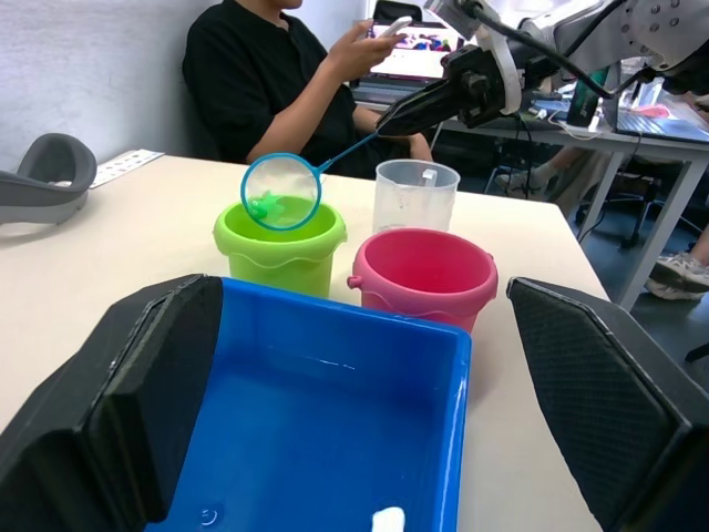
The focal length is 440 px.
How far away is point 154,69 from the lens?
0.85 m

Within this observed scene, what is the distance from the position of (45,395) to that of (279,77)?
38.88 inches

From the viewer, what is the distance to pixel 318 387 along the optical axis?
324mm

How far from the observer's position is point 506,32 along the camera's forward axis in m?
0.33

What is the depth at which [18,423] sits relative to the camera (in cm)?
5.6

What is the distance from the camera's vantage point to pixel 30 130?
2.139 feet

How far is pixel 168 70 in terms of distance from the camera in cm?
88.6

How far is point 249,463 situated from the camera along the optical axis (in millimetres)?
266

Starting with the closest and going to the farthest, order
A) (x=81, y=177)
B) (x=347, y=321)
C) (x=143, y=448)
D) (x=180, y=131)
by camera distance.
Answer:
(x=143, y=448) < (x=347, y=321) < (x=81, y=177) < (x=180, y=131)

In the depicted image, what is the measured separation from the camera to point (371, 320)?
11.37 inches

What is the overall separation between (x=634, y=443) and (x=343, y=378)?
268 millimetres

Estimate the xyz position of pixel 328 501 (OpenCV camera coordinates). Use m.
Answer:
(-0.014, 0.137, 0.248)

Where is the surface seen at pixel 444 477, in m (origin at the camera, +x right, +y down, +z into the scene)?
(0.043, 0.099, 0.201)

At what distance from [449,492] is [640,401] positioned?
15.9 centimetres

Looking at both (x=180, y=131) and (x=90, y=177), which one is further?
(x=180, y=131)

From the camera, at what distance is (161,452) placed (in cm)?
6.5

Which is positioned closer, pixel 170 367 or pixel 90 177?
pixel 170 367

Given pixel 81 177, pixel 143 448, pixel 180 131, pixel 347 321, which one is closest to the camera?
pixel 143 448

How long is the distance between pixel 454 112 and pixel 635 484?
0.36m

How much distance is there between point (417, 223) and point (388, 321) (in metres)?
0.17

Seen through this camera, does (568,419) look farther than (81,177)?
No

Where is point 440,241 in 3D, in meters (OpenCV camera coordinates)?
(0.077, -0.020, 0.382)

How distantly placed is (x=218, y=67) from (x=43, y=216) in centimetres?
49.7
